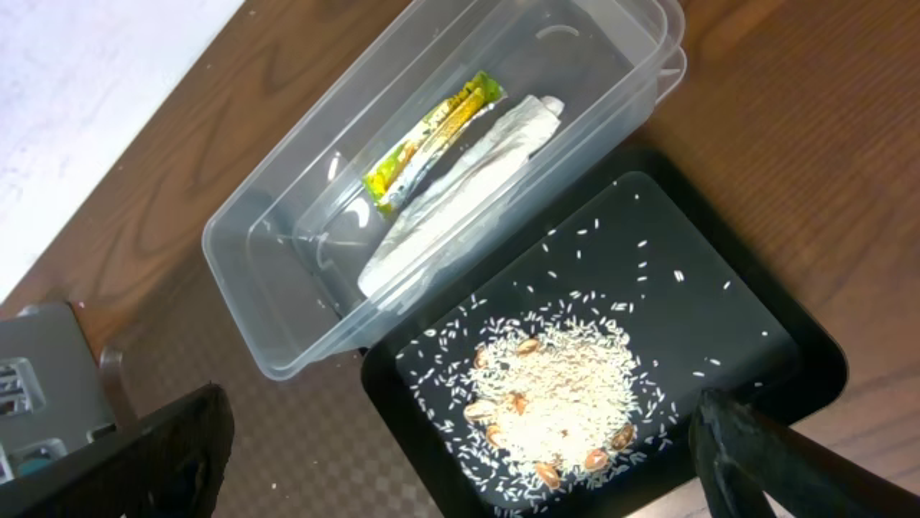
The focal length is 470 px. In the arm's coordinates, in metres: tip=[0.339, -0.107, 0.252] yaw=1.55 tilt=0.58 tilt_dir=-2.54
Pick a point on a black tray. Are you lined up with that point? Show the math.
Black tray: pixel (700, 321)
Spot straight below the gripper: (587, 317)
Offset right in the picture ≈ 0.074 m
Offset up in the picture ≈ -0.001 m
Picture right, in the arm's axes = (cos(yaw), sin(yaw)) = (cos(1.55), sin(1.55)) = (0.021, 1.000)
Picture up, in the arm's axes = (-sin(yaw), cos(yaw)) = (-1.000, 0.021)
Move = offset right × picture right + offset up × picture up = 0.074 × (0.021, 1.000) + (-0.001) × (-1.000, 0.021) = (0.003, 0.074) m
Goal = tip + move = (0.339, -0.107) + (0.003, 0.074) = (0.342, -0.033) m
Distance to move = √(0.003² + 0.074²) = 0.074 m
Lined up (within 0.02 m)? 0.074 ≥ 0.02, so no
